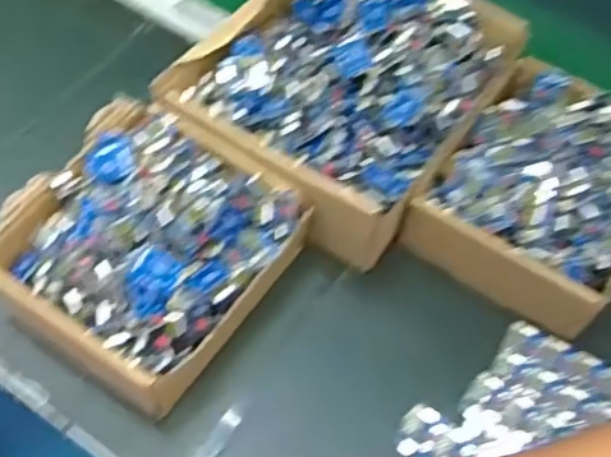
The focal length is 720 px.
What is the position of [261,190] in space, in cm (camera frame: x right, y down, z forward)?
(-3.0, -2.3, 47.2)

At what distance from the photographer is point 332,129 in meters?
0.497

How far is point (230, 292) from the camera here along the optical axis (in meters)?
0.425

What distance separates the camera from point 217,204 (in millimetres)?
437

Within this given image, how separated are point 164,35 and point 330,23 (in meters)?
0.160

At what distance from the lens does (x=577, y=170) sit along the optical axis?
475 mm

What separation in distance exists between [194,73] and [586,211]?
28.0 centimetres

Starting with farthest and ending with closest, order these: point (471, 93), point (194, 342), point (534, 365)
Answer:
point (471, 93) > point (534, 365) > point (194, 342)

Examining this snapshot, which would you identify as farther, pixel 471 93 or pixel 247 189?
pixel 471 93

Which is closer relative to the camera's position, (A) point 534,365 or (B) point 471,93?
(A) point 534,365

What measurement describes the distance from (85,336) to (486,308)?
259 mm

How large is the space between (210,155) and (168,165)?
38 mm

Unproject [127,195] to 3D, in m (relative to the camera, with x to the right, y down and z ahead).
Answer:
(-0.110, -0.019, 0.440)

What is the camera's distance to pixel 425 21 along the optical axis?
533 mm

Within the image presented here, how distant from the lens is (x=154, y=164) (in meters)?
0.461

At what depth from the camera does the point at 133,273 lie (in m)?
0.416

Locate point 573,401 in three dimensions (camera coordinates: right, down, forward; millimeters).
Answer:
(168, 110, 457)

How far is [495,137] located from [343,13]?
5.72 inches

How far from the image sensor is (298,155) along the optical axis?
1.593ft

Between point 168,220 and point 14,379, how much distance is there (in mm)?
145

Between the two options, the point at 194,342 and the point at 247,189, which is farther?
the point at 247,189

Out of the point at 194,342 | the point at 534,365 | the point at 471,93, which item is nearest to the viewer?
the point at 194,342

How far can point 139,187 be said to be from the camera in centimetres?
44.4
